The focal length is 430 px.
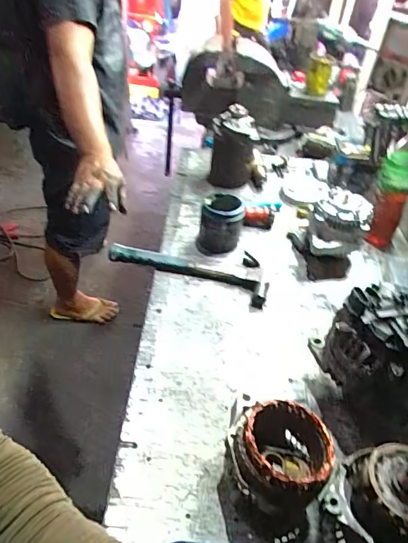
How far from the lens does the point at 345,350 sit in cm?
59.7

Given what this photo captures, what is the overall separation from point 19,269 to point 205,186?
1.353 meters

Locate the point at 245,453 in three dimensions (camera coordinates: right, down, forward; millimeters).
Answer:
(48, 211, 501)

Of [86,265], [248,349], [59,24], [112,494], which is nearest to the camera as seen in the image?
[112,494]

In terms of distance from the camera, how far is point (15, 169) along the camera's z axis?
258.4 centimetres

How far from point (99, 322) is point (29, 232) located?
0.747 m

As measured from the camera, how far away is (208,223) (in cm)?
93.5

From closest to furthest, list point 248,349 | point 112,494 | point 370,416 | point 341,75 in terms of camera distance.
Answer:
point 112,494 → point 370,416 → point 248,349 → point 341,75

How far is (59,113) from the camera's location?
1.189m

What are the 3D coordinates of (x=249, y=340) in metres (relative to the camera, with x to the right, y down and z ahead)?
(0.081, 0.123, 0.767)

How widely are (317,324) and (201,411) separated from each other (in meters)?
0.298

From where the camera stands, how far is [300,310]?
0.838 metres

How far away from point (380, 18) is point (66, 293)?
1.942 meters

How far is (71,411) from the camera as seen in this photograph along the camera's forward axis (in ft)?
5.914

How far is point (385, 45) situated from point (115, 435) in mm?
1620

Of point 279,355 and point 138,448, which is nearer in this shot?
point 138,448

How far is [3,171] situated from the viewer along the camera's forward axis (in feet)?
8.566

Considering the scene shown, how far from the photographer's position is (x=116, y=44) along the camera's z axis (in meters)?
1.177

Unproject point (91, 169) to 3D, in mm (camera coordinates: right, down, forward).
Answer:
(-241, -220, 932)

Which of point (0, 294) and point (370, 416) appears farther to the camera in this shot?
point (0, 294)

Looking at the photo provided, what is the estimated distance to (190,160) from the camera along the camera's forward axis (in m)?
1.314

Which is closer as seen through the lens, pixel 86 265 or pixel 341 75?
pixel 341 75

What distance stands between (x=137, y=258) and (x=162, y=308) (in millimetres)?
140
